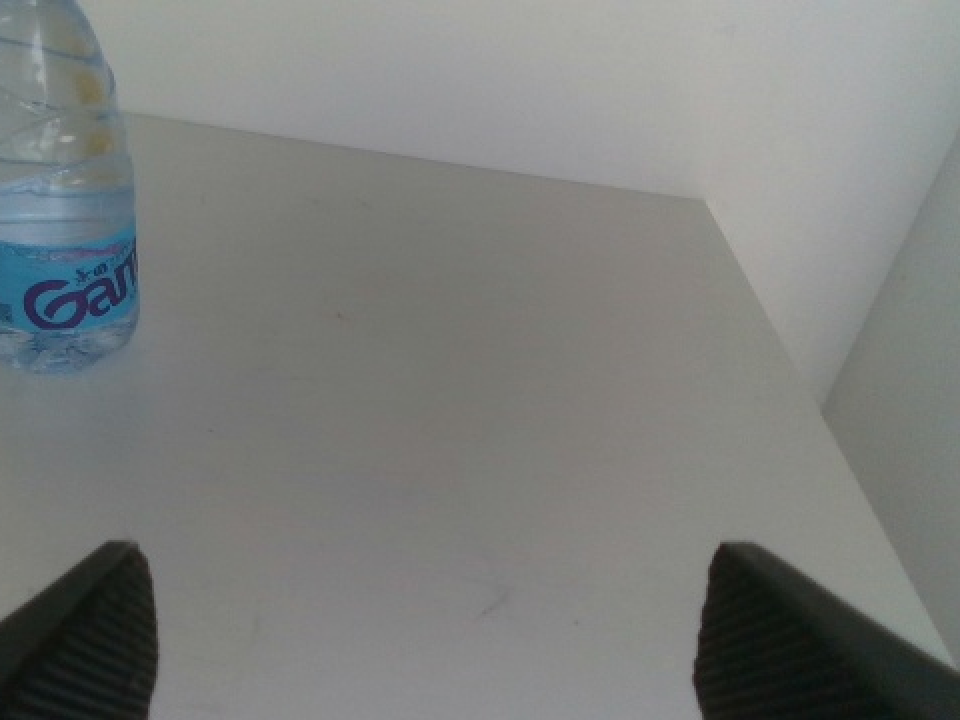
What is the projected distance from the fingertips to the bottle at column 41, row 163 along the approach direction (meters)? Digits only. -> 0.221
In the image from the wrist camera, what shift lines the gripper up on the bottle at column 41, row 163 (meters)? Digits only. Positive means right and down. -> -0.128, -0.028
